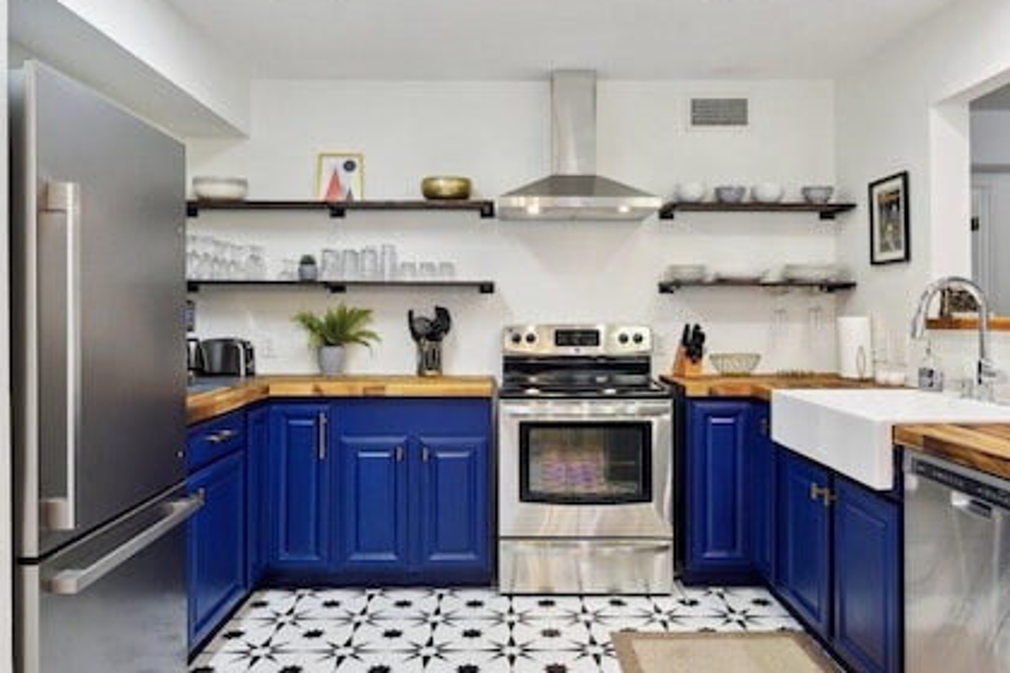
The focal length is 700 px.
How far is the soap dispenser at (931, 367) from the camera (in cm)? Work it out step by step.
Edge pixels: (927, 338), (930, 391)
True size: about 20.2 cm
Apparent size = sqrt((930 - 927)^2 + (391 - 338)^2) = 53 px
Depth = focal length * true size / apparent size = 700 * 20.2 / 53 = 266.8 cm
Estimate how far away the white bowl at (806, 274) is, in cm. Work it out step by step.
Edge pixels: (781, 273), (838, 273)
True size: about 29.1 cm
Apparent size = 838 - 781 = 57 px
Depth = focal length * true size / apparent size = 700 * 29.1 / 57 = 357.4 cm
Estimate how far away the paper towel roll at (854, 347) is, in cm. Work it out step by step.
Edge pixels: (853, 315), (856, 379)
True size: about 30.5 cm
Apparent size = sqrt((856 - 853)^2 + (379 - 315)^2) = 64 px
Depth = focal length * true size / apparent size = 700 * 30.5 / 64 = 333.6 cm
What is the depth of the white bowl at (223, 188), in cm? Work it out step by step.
Edge pixels: (192, 188), (248, 190)
True size: about 28.3 cm
Apparent size = sqrt((248 - 192)^2 + (190 - 188)^2) = 56 px
Depth = focal length * true size / apparent size = 700 * 28.3 / 56 = 353.8 cm
